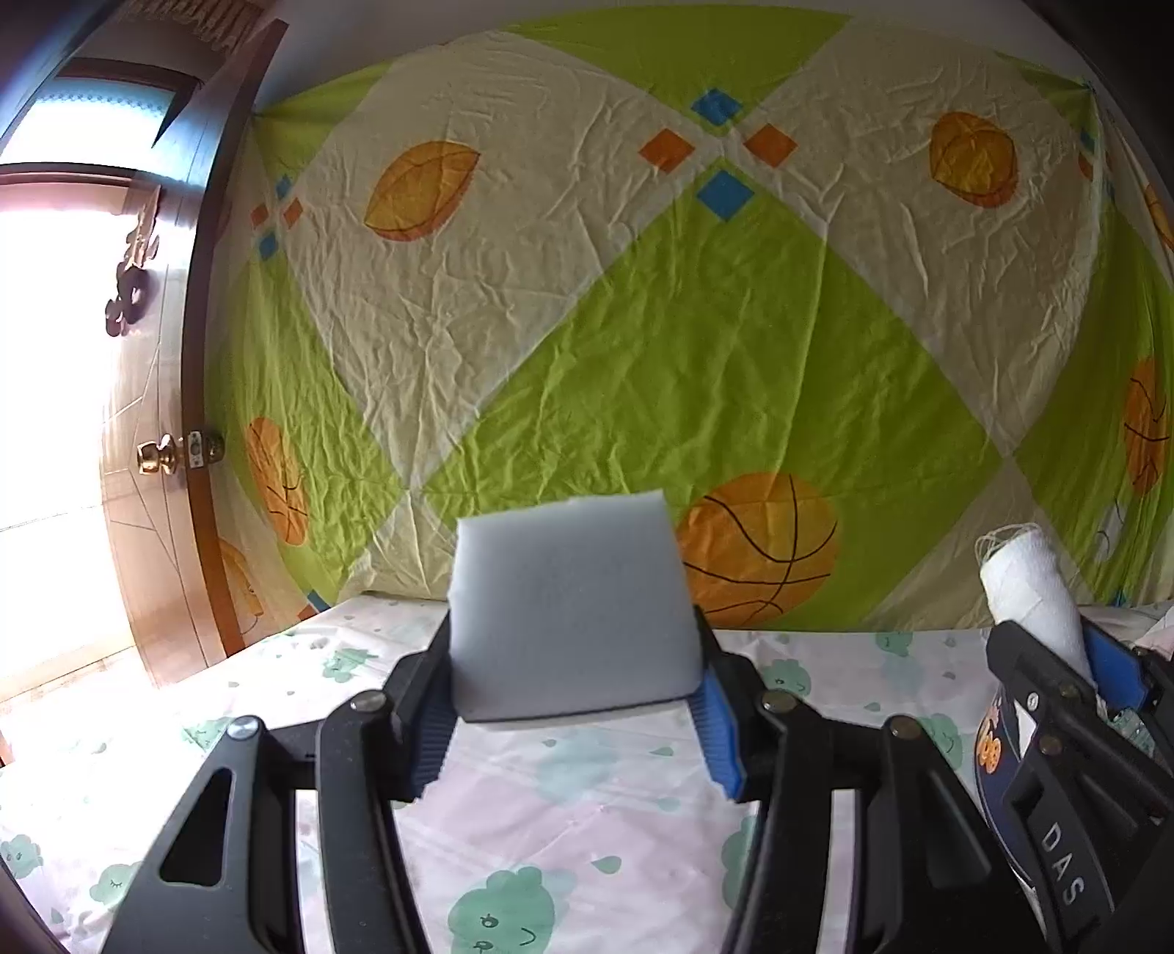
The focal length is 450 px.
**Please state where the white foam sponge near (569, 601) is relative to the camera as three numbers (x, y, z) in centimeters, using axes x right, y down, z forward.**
(-0.1, 2.3, 10.2)

